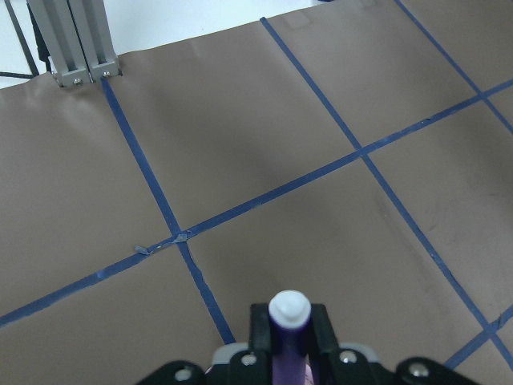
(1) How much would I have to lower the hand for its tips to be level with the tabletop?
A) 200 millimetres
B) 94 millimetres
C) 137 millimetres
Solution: A)
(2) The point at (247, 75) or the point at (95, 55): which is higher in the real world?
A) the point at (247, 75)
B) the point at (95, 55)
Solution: B)
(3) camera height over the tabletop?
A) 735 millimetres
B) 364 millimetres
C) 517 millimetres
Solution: B)
